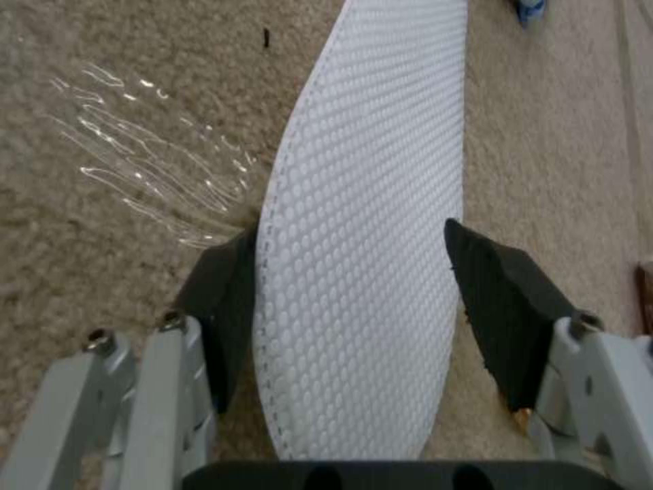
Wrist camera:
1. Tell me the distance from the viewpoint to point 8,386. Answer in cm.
8.1 centimetres
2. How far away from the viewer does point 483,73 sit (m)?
0.234 metres
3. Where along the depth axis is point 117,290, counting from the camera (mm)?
97 millimetres
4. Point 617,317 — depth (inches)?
11.6 inches
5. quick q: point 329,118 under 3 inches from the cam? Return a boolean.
False
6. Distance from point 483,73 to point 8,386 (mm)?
271 millimetres
